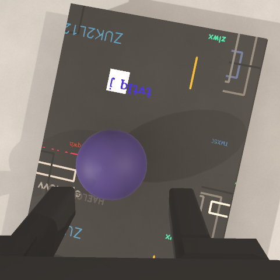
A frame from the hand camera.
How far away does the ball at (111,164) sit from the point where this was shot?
16.0 cm
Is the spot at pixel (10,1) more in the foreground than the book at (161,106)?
no
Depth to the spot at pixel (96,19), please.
20.1 cm
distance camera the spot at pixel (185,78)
19.5 cm
